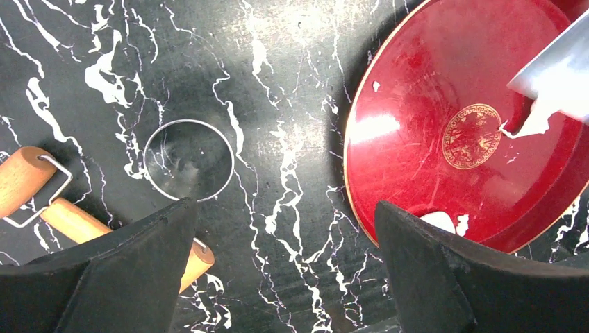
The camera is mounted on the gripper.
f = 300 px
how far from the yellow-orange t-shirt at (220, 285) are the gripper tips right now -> I can't spot any yellow-orange t-shirt.
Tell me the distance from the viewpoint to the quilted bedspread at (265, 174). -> I don't see any quilted bedspread in this image.
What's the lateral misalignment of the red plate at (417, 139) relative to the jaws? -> Just about 13.1 cm right.
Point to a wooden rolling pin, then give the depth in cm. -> (76, 222), 24.9 cm
